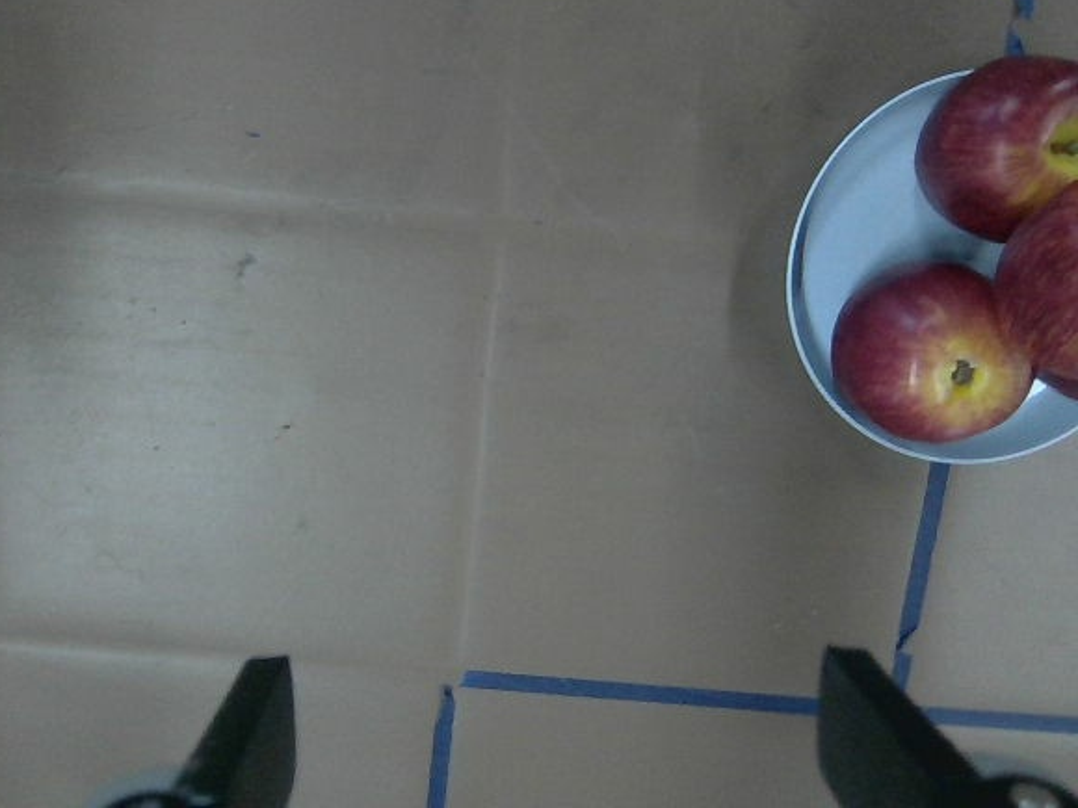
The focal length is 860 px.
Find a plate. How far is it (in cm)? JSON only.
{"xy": [868, 221], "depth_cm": 40.3}
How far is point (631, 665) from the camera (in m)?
0.450
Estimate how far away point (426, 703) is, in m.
0.453
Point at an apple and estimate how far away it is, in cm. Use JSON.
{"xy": [997, 143], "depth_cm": 33.8}
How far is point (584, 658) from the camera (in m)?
0.449
